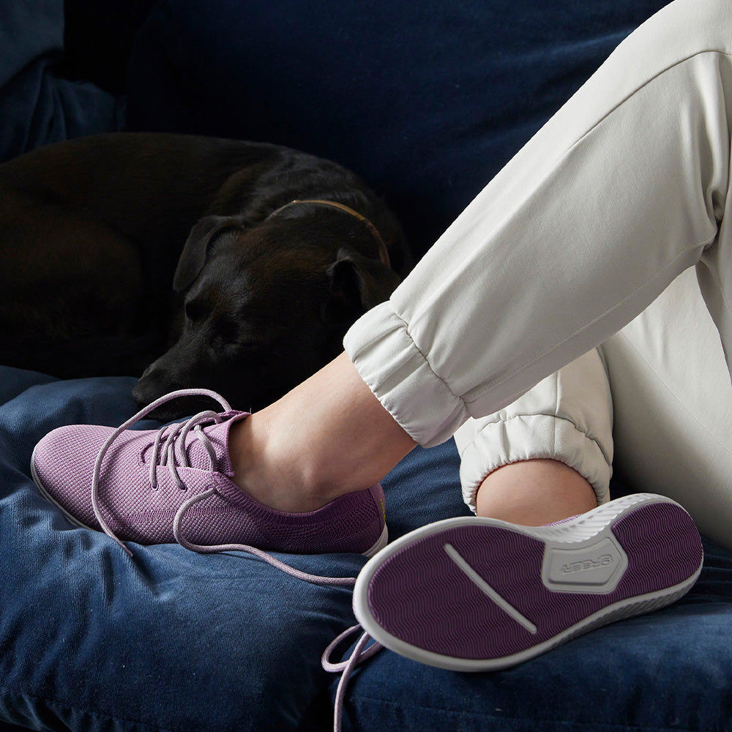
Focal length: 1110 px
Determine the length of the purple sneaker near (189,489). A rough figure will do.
Approx. 29 cm.
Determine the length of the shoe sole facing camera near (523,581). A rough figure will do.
Approx. 22 cm.
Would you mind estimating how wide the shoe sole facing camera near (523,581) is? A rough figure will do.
Approx. 8 cm.
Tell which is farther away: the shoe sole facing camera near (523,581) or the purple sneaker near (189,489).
The purple sneaker.
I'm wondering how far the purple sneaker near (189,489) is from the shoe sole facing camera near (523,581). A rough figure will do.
Approx. 29 cm.
